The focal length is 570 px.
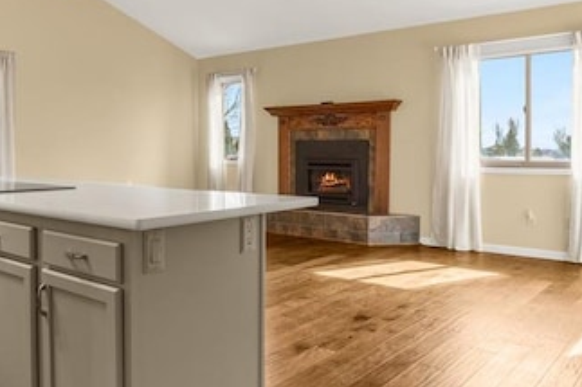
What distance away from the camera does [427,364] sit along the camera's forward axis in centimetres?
318

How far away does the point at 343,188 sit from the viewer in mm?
7340

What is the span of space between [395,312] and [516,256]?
2.76 meters

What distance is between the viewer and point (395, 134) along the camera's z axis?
6979 millimetres

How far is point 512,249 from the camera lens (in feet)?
21.1

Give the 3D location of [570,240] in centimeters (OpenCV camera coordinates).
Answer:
(257, 41, 606)

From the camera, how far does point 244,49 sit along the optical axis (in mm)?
7962

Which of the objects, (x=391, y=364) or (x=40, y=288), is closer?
(x=40, y=288)

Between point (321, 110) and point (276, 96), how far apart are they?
82 centimetres

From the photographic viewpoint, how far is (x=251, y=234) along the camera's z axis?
2049mm

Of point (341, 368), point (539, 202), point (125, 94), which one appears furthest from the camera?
point (125, 94)

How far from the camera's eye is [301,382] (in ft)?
9.32

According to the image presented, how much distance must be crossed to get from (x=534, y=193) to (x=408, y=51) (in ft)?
6.54

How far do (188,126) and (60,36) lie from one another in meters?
2.50

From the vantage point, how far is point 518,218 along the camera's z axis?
6.38 m

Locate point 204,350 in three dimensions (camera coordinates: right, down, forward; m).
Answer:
(-0.29, 0.51, 1.88)

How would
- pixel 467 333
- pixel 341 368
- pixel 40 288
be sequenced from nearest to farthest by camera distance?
pixel 40 288, pixel 341 368, pixel 467 333

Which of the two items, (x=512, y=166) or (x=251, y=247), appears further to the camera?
(x=512, y=166)

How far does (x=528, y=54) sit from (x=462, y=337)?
3.71 m

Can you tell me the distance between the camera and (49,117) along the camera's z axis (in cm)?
642

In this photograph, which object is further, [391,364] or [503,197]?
[503,197]

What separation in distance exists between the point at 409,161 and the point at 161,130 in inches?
133

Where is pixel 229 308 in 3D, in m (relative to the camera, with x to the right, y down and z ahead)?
(-0.22, 0.39, 1.98)
